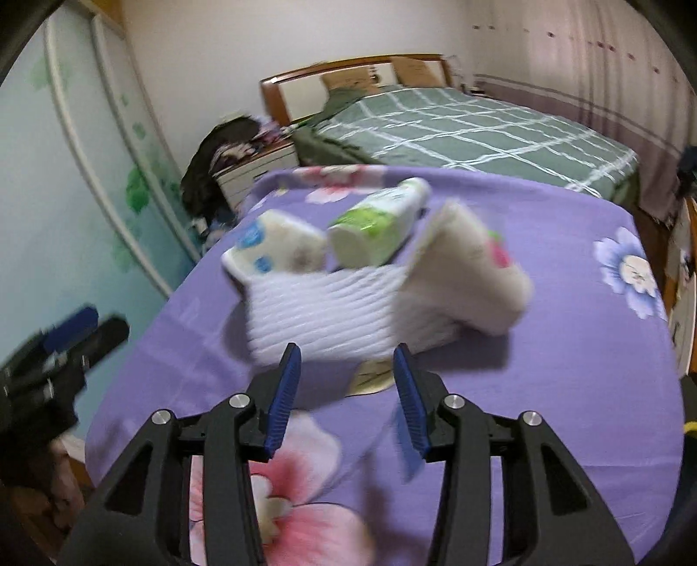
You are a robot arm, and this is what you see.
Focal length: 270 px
- the spot at pixel (227, 460) depth from viewpoint: 5.2 centimetres
- the spot at pixel (299, 352) distance to camera: 12.0 centimetres
- the spot at pixel (194, 250) depth (from camera): 146.2 centimetres
- the spot at pixel (383, 148) range from camera: 101.2 centimetres
- distance camera to the spot at pixel (196, 402): 19.3 centimetres
- the spot at pixel (194, 250)–the spot at pixel (383, 148) distance: 123.1 centimetres
